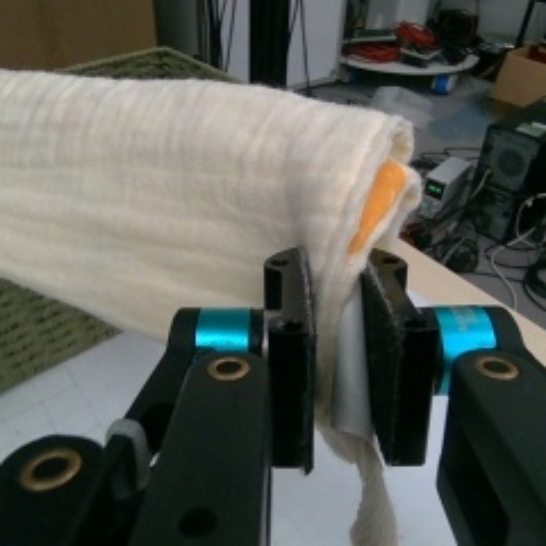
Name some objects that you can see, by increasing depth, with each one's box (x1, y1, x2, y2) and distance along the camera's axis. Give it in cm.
1. green woven basket: [61, 48, 237, 82], 54.7 cm
2. black cable: [207, 0, 223, 68], 116.6 cm
3. black cable: [425, 234, 478, 273], 151.5 cm

